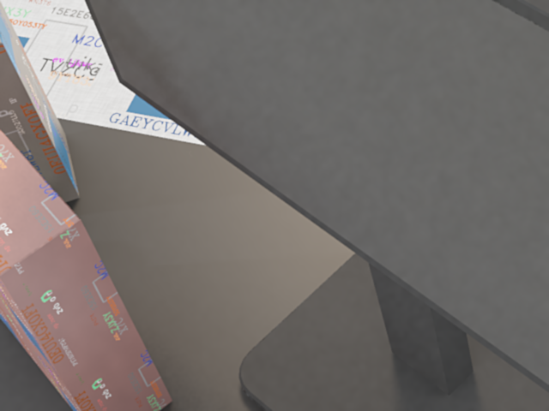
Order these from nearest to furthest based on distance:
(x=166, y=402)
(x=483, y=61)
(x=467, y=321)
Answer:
1. (x=483, y=61)
2. (x=467, y=321)
3. (x=166, y=402)

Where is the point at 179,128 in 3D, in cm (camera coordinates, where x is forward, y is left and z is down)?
(228.9, 14.4, -11.6)

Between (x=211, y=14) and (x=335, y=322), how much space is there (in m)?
0.31

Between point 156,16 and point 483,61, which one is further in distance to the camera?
point 156,16

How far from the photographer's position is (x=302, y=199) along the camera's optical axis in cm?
96.9

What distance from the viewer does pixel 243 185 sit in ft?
3.96

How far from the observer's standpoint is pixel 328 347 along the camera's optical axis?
108.7 cm

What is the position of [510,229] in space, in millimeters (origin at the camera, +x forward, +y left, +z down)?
(765, -119, 12)

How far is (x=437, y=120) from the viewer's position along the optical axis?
2.439ft

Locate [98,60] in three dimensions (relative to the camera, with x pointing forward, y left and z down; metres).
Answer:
(2.413, 0.281, -0.232)

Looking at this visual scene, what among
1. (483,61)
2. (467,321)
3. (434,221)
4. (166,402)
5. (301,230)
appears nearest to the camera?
(483,61)

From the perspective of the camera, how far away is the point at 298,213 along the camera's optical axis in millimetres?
1178

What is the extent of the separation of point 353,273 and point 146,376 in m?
0.17

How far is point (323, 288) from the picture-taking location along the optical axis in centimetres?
111.8

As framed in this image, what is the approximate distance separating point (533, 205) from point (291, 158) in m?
0.24

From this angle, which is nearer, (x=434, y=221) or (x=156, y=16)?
(x=434, y=221)

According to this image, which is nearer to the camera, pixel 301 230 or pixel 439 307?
pixel 439 307

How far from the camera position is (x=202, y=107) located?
39.14 inches

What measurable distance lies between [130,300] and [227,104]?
26.1 cm

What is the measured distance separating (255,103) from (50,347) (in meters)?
0.21

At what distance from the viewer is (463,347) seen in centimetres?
102.0

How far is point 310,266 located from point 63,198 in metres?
0.22

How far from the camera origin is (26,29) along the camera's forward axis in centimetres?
248.9
